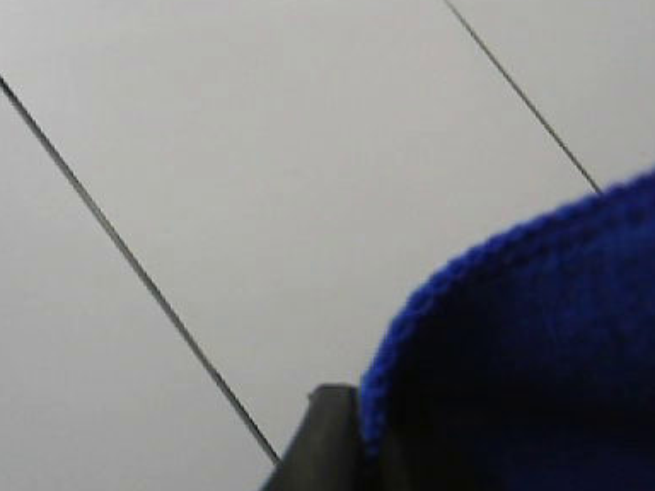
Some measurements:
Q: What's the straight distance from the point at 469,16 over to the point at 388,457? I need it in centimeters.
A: It comes to 52.2 cm.
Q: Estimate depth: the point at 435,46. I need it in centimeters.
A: I'd say 57.2 cm.
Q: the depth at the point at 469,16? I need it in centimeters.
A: The depth is 57.6 cm.
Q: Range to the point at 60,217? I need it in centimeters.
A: Somewhere near 54.1 cm.
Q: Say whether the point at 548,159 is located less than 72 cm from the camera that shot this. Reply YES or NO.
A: YES
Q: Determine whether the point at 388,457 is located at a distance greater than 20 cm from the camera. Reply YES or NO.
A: NO
